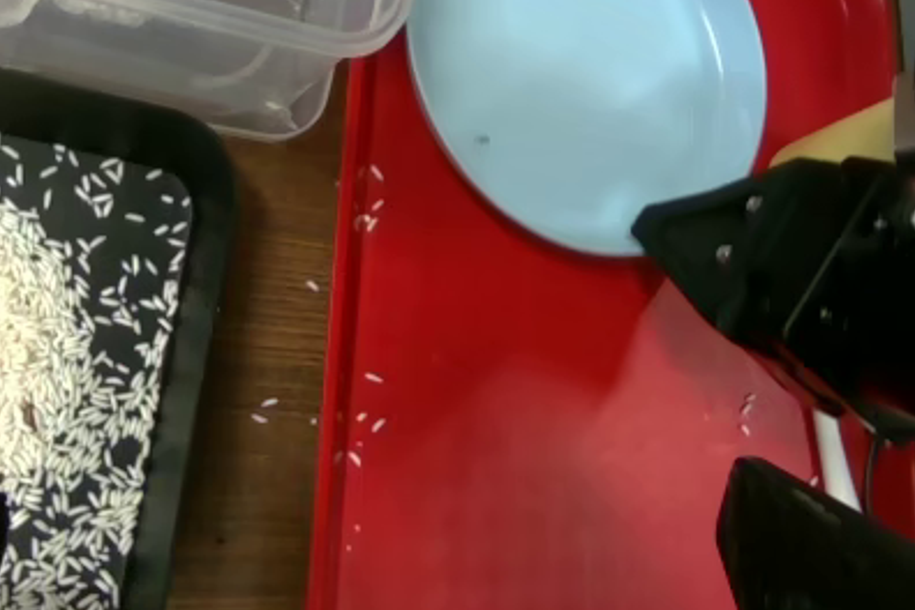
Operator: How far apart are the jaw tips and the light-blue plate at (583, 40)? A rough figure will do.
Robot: Approx. 30 centimetres
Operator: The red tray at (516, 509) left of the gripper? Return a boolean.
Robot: False
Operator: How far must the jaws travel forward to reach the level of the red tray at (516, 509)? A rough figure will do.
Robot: Approx. 15 centimetres
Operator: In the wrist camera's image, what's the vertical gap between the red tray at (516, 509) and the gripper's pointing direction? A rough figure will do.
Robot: Down by 16 centimetres
